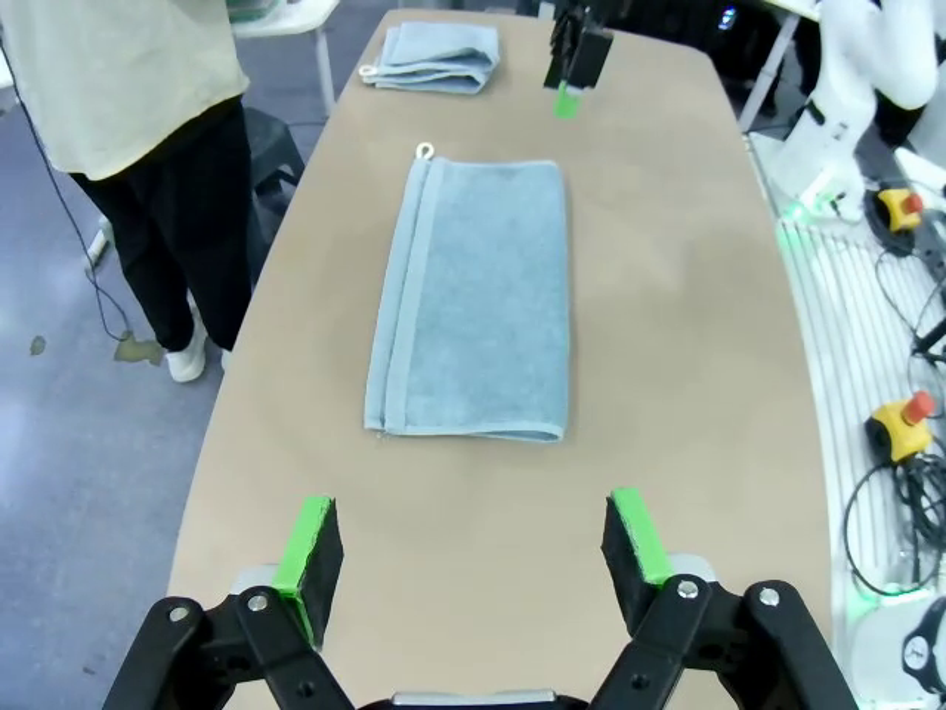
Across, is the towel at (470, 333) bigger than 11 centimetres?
yes
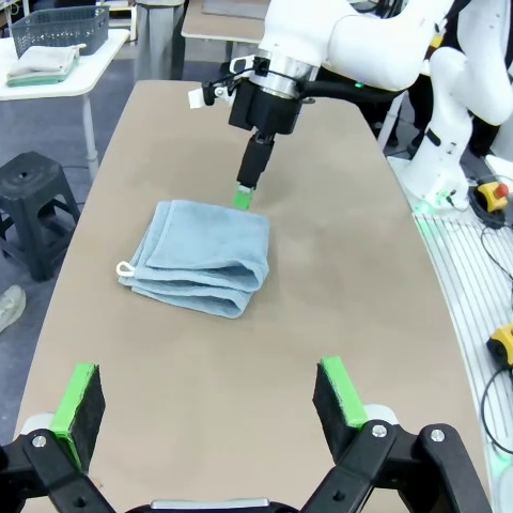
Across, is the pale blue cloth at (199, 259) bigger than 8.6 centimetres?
yes
